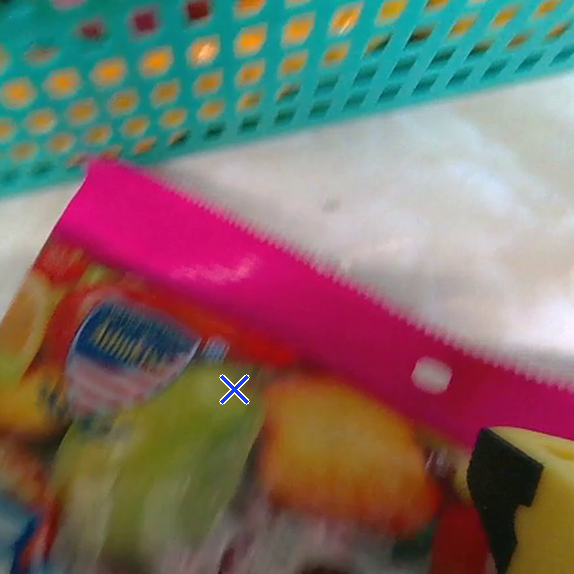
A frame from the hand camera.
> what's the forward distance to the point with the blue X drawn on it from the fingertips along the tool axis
about 2 cm
